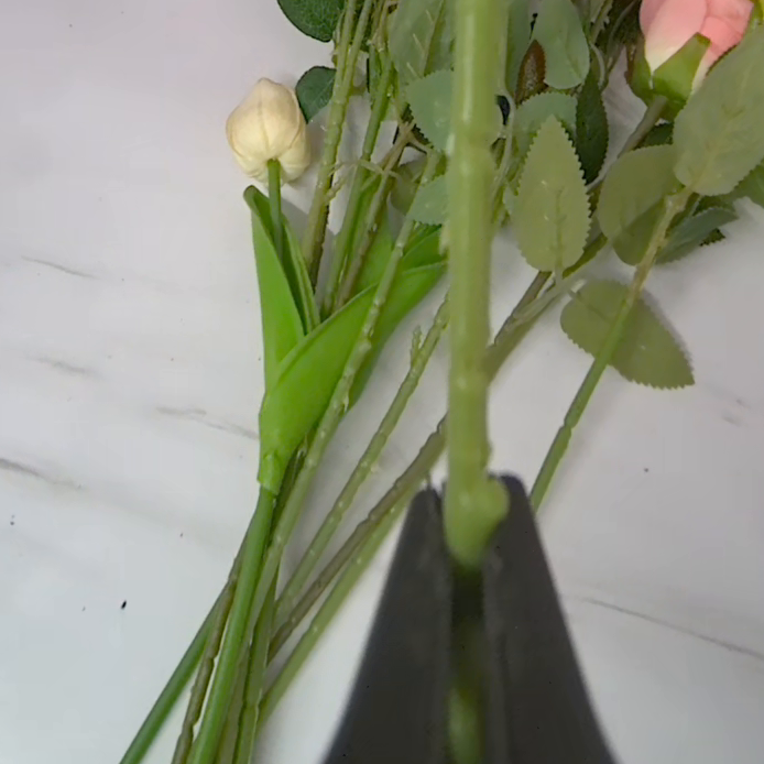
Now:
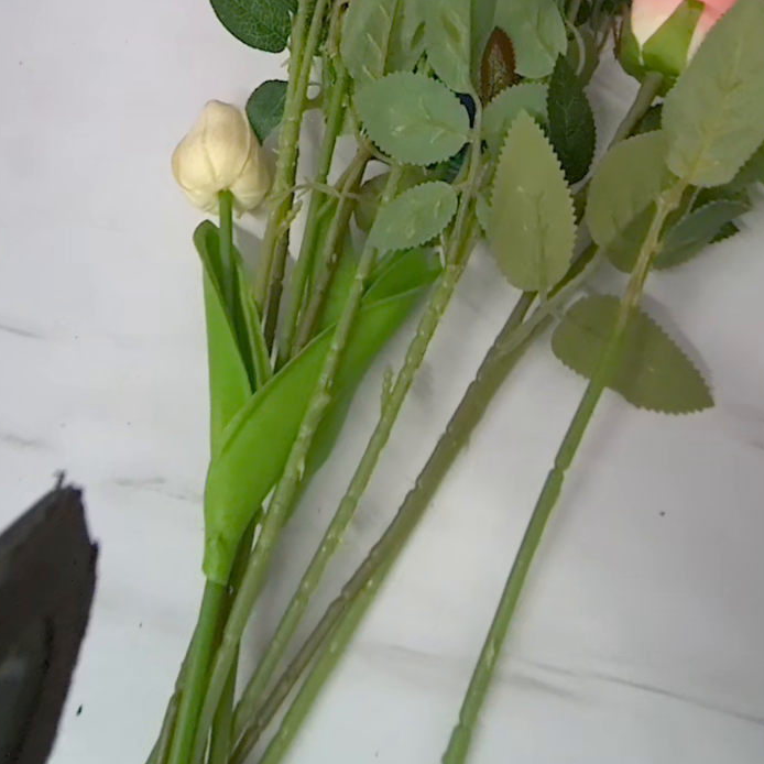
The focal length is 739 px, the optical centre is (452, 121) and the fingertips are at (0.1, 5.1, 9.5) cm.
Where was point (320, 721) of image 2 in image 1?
[344, 623]
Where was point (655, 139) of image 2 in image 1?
[662, 152]
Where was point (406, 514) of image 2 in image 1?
[426, 455]
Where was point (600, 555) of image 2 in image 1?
[595, 501]
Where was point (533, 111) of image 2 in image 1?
[560, 117]
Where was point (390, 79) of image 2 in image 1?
[434, 77]
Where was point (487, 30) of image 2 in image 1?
[524, 42]
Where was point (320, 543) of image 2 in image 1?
[353, 471]
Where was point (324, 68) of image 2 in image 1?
[370, 61]
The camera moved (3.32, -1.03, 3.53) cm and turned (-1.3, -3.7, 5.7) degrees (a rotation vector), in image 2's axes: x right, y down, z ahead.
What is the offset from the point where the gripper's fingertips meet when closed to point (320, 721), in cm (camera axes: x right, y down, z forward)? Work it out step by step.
In image 1: (344, 623)
Lens distortion: small
Without the rotation = (344, 623) rotated by (1.3, 3.7, -5.7) degrees = (442, 602)
Disparity in x = 442 - 320 = 122 px
Pixels from centre = 442 - 452 = -10 px
Depth = (focal length · move right - pixels from centre · move ahead) / disparity = (739 · 3.32 - (-10) · 3.53) / 122 = (2453.48 - (-35.3)) / 122 = 2488.78 / 122 = 20.4 cm
Right of the camera ≈ -3.6 cm
Down from the camera ≈ 15.5 cm
From the fingertips = (right, down, depth) - fingertips = (-3.6, 15.5, 20.4) - (0.1, 5.1, 9.5) = (-3.7, 10.4, 10.9) cm
Between the fingers? no
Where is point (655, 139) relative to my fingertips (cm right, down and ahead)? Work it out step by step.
In image 1: (662, 152)
Lens distortion: small
Without the rotation = (662, 152) rotated by (1.3, 3.7, -5.7) degrees = (716, 112)
Disparity in x = 716 - 655 = 61 px
Pixels from centre = 716 - 452 = 264 px
Depth = (focal length · move right - pixels from centre · move ahead) / disparity = (739 · 3.32 - 264 · 3.53) / 61 = (2453.48 - 931.92) / 61 = 1521.56 / 61 = 24.9 cm
Right of the camera = (x - centre x) · depth / focal length = (655 - 452) · 24.9 / 739 = 6.8 cm
Down from the camera = (y - centre y) · depth / focal length = (139 - 121) · 24.9 / 739 = 0.6 cm
From the fingertips = (right, down, depth) - fingertips = (6.8, 0.6, 24.9) - (0.1, 5.1, 9.5) = (6.7, -4.5, 15.4) cm
Between the fingers? no
